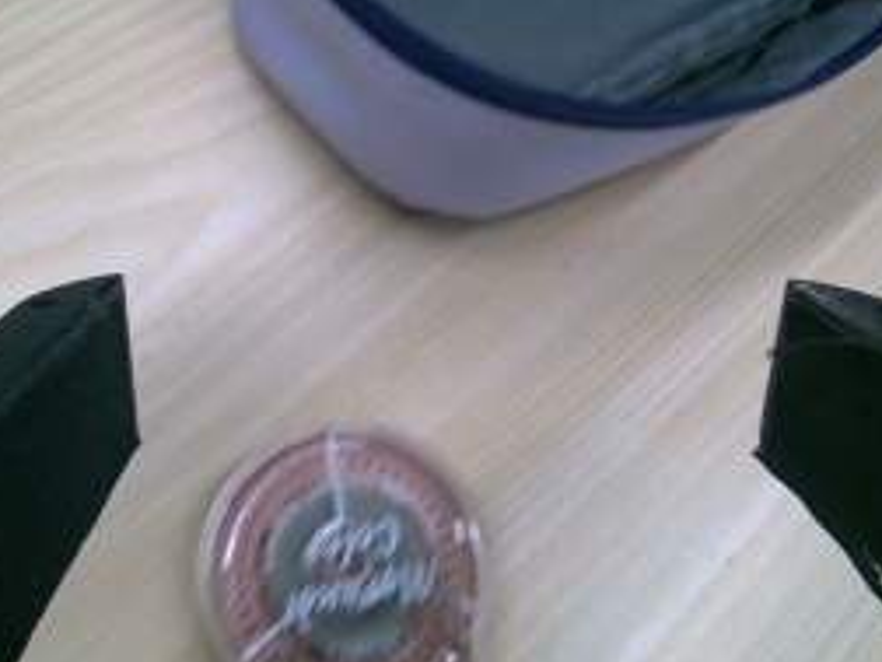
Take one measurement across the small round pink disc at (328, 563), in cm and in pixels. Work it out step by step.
Actual span: about 4.9 cm
Endpoints: (201, 563), (477, 563)
Apparent span = 477 - 201 = 276 px
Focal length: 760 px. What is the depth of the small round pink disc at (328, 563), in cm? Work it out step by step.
Depth = focal length * actual span / apparent span = 760 * 4.9 / 276 = 13.5 cm
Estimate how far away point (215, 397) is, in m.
0.156
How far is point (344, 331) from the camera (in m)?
0.166
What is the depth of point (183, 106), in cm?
18.8
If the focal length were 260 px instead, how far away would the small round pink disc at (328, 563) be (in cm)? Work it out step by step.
Depth = focal length * actual span / apparent span = 260 * 4.9 / 276 = 4.6 cm
